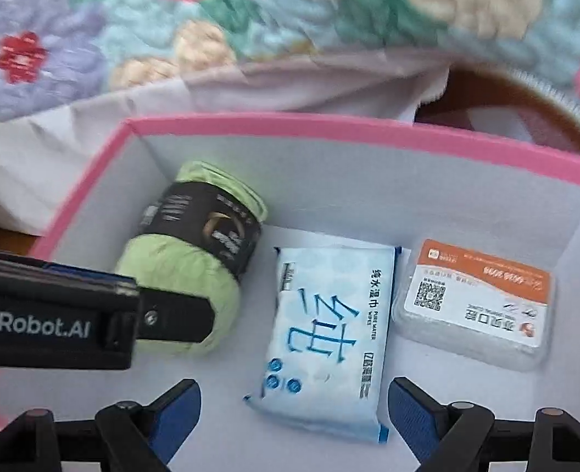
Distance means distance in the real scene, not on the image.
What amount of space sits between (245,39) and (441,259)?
0.544ft

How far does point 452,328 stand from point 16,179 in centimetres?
35.1

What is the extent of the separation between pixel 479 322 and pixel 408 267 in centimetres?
4.9

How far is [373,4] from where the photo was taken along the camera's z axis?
15.9 cm

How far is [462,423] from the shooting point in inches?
3.01

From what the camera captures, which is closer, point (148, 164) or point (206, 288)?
point (206, 288)

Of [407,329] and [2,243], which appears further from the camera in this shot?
[2,243]

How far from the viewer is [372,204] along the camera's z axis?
219 millimetres

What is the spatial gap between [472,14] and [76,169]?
29.5 centimetres

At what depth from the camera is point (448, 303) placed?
18.8cm

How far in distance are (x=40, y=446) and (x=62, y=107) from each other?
28.3 centimetres

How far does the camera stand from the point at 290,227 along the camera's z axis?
26.2 centimetres

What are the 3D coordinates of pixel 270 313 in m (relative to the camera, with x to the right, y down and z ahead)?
(-0.011, 0.045, 0.239)

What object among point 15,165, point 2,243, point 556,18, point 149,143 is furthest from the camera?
point 2,243

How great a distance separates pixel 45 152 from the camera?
0.292 meters

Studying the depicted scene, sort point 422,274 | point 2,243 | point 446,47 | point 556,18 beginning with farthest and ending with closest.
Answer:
point 2,243, point 422,274, point 446,47, point 556,18

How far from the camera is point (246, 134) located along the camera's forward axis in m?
0.210

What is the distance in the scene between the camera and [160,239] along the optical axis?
20.6 centimetres

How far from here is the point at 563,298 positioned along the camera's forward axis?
0.172m

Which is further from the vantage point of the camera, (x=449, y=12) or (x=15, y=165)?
(x=15, y=165)

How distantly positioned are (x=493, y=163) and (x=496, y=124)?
0.232 ft

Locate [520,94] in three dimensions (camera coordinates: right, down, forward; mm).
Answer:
(108, -71, 167)

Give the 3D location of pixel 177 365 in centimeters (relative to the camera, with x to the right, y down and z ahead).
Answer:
(-6.8, 7.6, 23.4)
